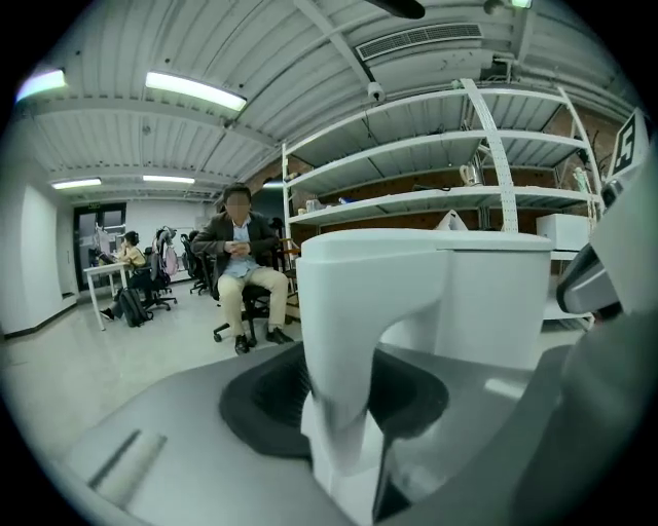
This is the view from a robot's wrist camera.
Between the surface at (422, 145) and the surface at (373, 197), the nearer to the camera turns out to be the surface at (422, 145).
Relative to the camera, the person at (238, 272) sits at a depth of 101 cm.
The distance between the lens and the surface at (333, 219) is 168 cm.
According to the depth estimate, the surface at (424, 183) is 137 cm from the camera.
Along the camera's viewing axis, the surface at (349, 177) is 150 cm out.
